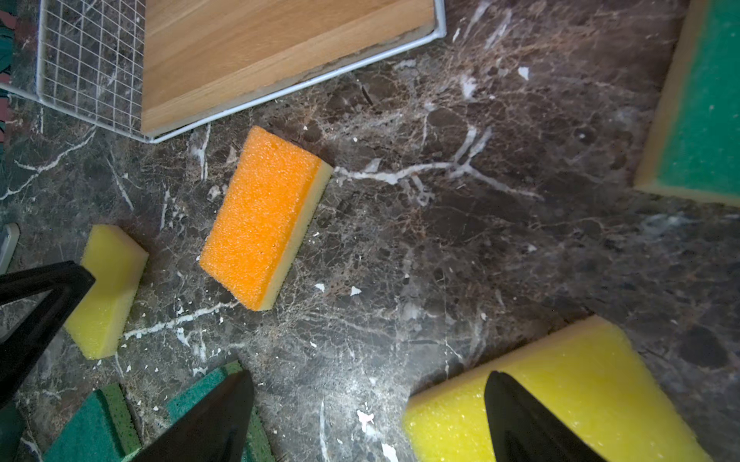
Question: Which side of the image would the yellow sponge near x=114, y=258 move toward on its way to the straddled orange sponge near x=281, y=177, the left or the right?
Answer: right

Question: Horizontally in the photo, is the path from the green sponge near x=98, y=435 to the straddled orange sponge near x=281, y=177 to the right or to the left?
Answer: right

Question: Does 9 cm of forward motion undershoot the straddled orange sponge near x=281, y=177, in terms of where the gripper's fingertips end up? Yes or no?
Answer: yes

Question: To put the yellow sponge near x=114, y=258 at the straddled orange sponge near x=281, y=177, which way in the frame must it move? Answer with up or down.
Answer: up

